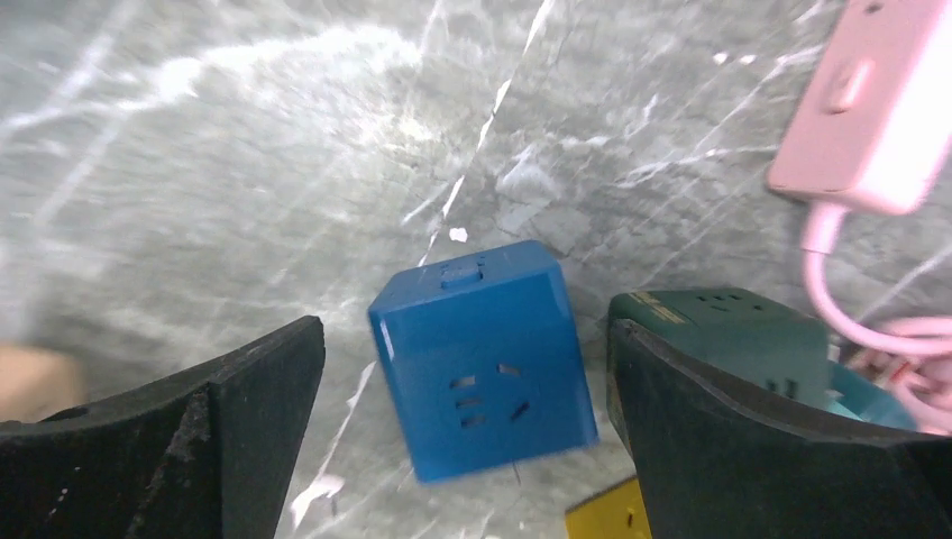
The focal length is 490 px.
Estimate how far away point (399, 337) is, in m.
0.14
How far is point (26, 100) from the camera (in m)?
0.18
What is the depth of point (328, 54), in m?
0.18
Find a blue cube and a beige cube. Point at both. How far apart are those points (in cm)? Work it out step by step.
Blue cube: pixel (470, 313), depth ≈ 13.9 cm
Beige cube: pixel (40, 376), depth ≈ 15.7 cm
Difference in the image plane ≈ 14.3 cm
Depth difference = 15.7 − 13.9 = 1.8 cm
Distance = √(difference in the image plane² + depth difference²) = √(14.3² + 1.8²) = 14.4 cm
